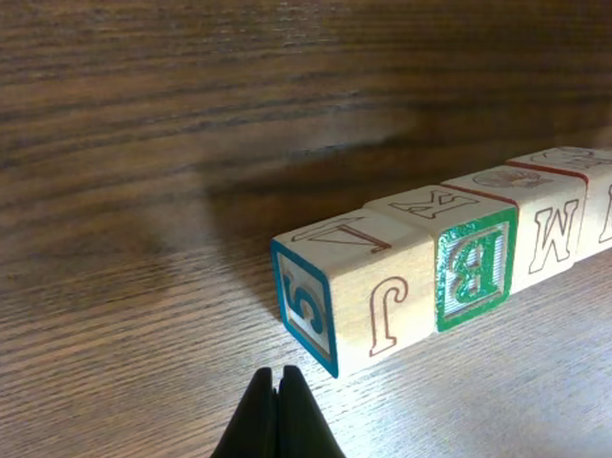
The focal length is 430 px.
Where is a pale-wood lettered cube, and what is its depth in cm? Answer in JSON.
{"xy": [352, 262], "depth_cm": 9.5}
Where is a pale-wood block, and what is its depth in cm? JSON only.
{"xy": [545, 192], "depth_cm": 12.0}
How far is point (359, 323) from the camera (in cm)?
9.9
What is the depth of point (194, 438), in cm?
12.5
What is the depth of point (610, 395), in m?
0.254
